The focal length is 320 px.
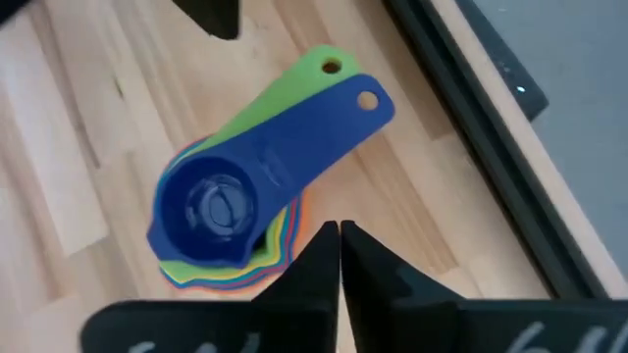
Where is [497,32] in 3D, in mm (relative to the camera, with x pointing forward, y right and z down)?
(208, 123, -96)

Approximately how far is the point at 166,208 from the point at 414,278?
0.415 feet

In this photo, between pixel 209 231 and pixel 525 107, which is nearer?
pixel 209 231

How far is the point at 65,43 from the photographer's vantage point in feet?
0.84

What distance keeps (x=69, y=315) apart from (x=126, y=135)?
0.14m

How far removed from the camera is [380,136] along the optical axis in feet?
0.70

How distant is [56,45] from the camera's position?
257mm

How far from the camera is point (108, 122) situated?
0.24 meters

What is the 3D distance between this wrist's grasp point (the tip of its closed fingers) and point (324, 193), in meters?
0.11

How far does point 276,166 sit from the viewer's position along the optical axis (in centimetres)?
14.6

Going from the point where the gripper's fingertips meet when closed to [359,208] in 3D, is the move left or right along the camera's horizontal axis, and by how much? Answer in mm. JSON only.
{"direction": "right", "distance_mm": 22}

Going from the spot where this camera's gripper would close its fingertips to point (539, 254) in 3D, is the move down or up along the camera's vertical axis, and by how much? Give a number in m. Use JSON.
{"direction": "down", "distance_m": 0.025}

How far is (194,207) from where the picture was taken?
15.8 cm

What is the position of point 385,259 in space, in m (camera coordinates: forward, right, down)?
(0.076, 0.018, 0.019)

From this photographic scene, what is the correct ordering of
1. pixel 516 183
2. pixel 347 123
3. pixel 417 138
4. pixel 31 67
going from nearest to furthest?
1. pixel 347 123
2. pixel 516 183
3. pixel 417 138
4. pixel 31 67

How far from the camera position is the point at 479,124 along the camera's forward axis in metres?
0.19

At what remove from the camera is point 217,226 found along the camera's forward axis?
15.6cm

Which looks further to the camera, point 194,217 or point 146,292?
point 146,292

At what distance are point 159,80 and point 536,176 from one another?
0.858ft

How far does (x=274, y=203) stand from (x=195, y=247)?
0.04m

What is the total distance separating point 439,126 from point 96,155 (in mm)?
251

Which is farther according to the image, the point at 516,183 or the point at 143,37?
the point at 143,37

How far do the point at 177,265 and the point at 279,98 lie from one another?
93 mm

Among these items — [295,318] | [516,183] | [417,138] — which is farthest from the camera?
[417,138]

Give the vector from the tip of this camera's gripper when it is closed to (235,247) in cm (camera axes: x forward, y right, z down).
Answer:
(3.7, -4.5, 1.3)

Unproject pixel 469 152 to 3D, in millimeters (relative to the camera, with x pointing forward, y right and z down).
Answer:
(203, 101, -17)

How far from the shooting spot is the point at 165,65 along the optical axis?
9.48 inches
